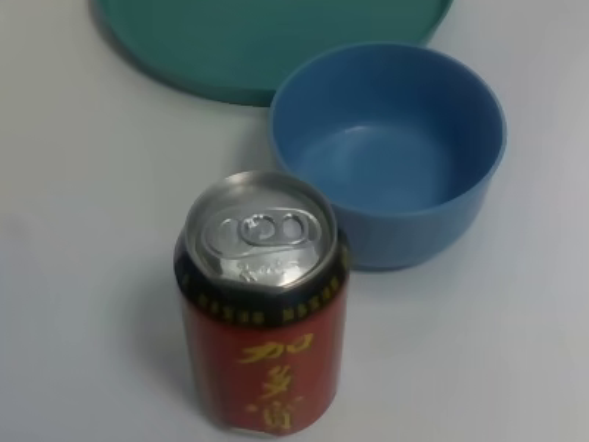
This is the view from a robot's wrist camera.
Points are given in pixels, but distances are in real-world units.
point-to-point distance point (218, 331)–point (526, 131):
26.7 centimeters
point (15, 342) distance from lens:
41.1 centimeters
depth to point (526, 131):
50.3 centimeters
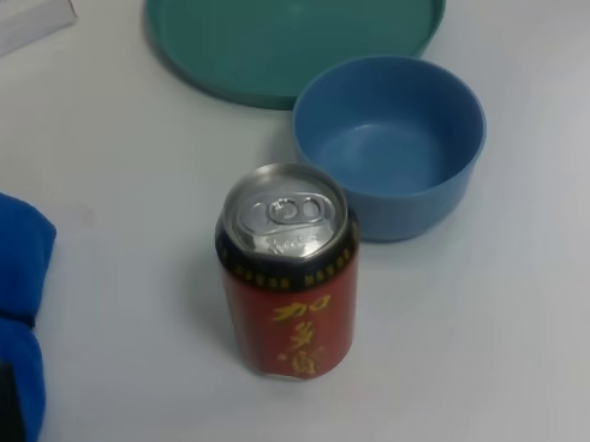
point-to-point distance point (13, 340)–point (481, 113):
28.5 centimeters
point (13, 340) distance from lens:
36.5 centimeters
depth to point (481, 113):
42.7 centimeters
